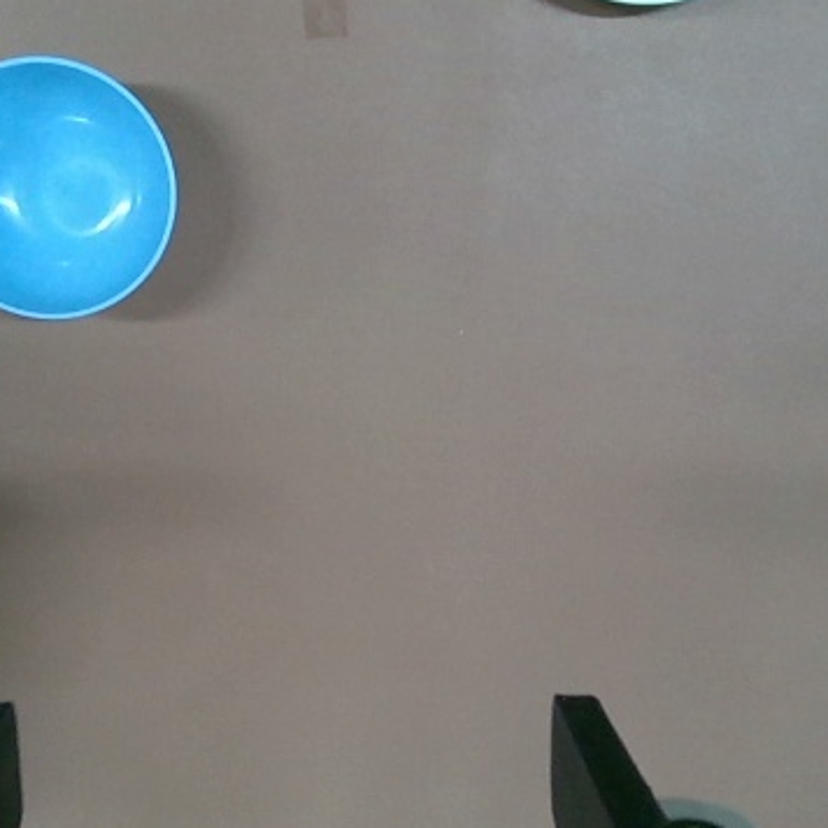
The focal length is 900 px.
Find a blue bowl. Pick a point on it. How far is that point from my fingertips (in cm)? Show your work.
Where the fingertips would meet: pixel (290, 715), depth ~ 16.4 cm
Blue bowl: pixel (47, 196), depth ~ 51.6 cm
Forward = object depth - fingertip depth = 51.6 - 16.4 = 35.2 cm
Right of the fingertips ~ -16.1 cm
Down from the fingertips ~ -16.5 cm
Distance = sqrt(forward**2 + right**2 + down**2) = sqrt(35.2**2 + (-16.1)**2 + (-16.5)**2) = 42.1 cm
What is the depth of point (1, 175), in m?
0.503
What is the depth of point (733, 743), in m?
0.614
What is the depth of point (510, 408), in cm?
55.9
